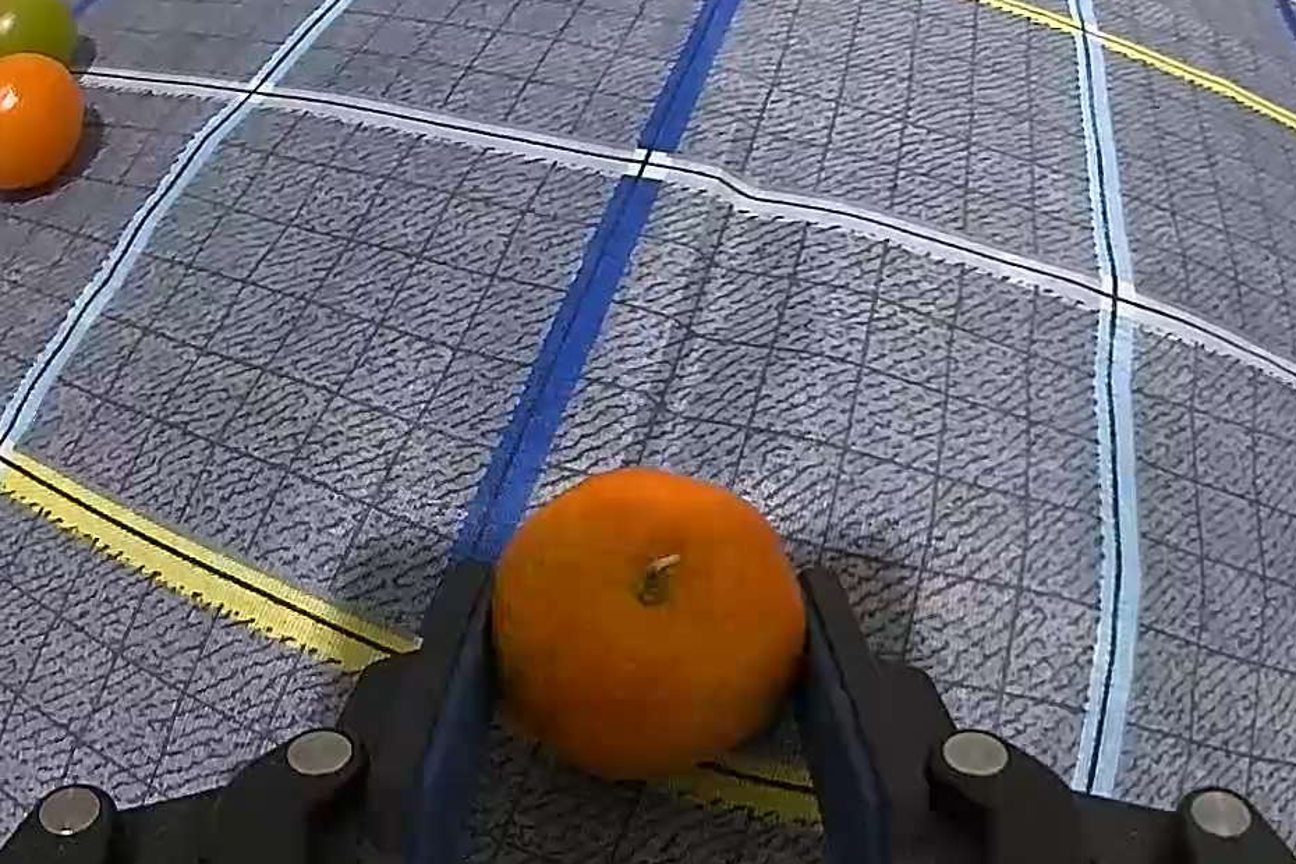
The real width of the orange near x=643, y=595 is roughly 3.8 centimetres.
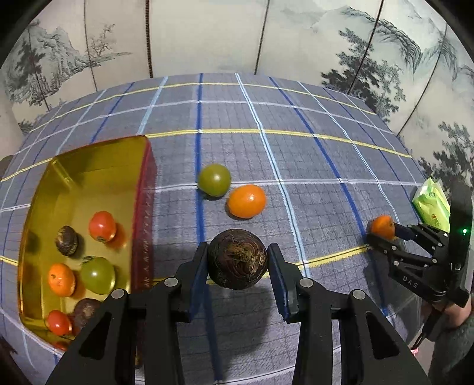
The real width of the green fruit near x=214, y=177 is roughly 3.5 centimetres.
